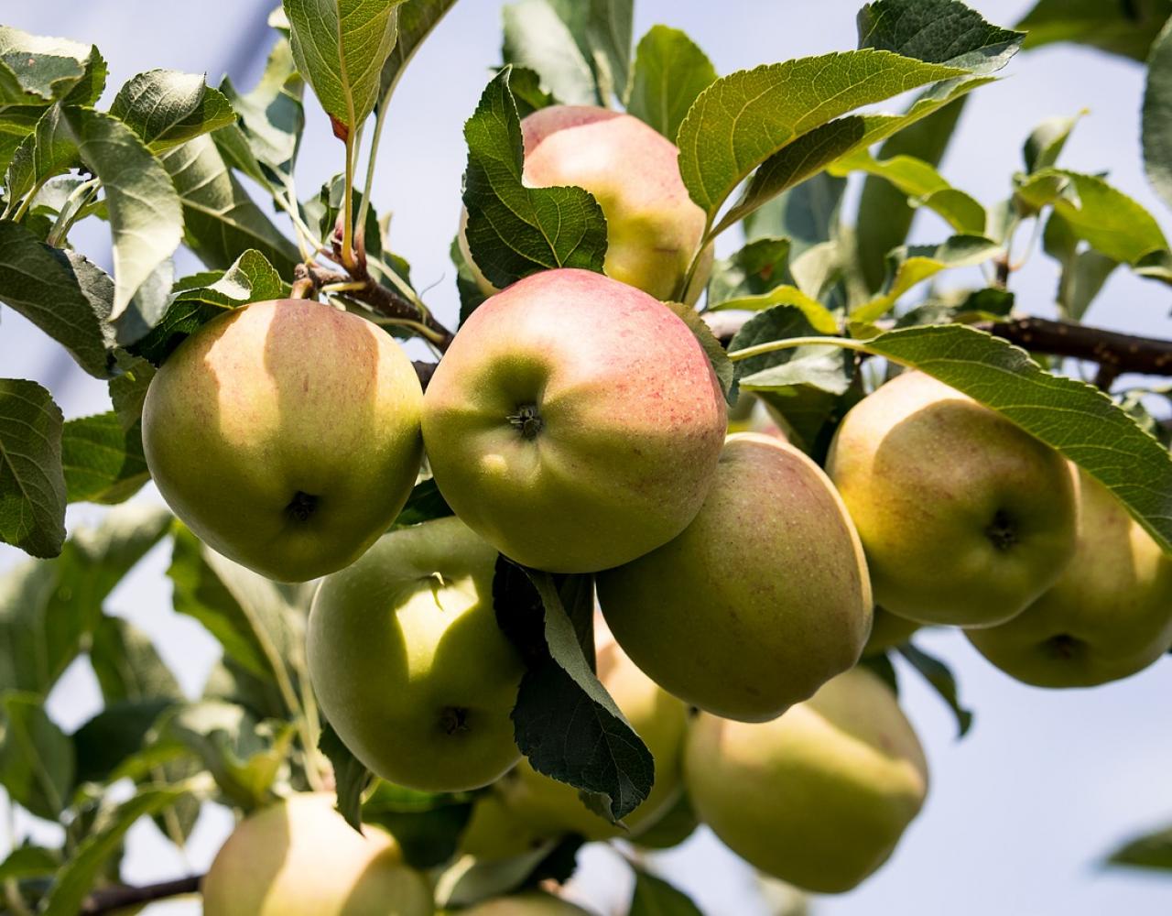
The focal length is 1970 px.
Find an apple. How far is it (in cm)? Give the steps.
Position in the image: (573, 422)
Edge pixels: (486, 302), (662, 542)
Size in the image = sqrt((662 - 486)^2 + (542 - 302)^2) = 298 px
Real size: about 7.1 cm
Distance = focal length * real size / size in the image = 1970 * 7.1 / 298 = 46.9 cm
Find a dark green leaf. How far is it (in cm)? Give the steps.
Position in the image: (515, 206)
Edge pixels: (476, 108), (553, 266)
Size in the image = sqrt((553 - 476)^2 + (266 - 108)^2) = 176 px
Real size: about 4.5 cm
Distance = focal length * real size / size in the image = 1970 * 4.5 / 176 = 50.4 cm
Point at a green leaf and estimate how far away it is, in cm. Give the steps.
Position in the image: (782, 113)
Edge pixels: (681, 158), (965, 70)
Size in the image = sqrt((965 - 681)^2 + (158 - 70)^2) = 297 px
Real size: about 7.7 cm
Distance = focal length * real size / size in the image = 1970 * 7.7 / 297 = 51.1 cm
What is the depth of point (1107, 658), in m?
0.631
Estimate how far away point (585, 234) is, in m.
0.505
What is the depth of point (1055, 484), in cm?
56.4
